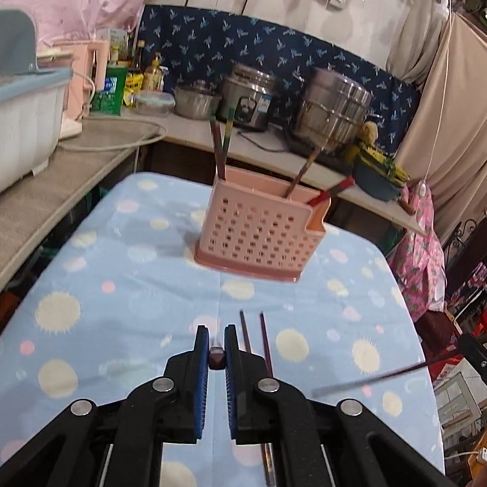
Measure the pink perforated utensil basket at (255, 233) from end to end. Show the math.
Real size ≈ 16.0 cm
Opposite edges: (250, 275), (277, 178)
Size in pixels = √((277 − 250)² + (275 − 178)²) = 101 px
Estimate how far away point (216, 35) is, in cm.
92.1
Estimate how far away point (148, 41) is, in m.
0.958
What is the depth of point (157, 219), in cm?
48.0
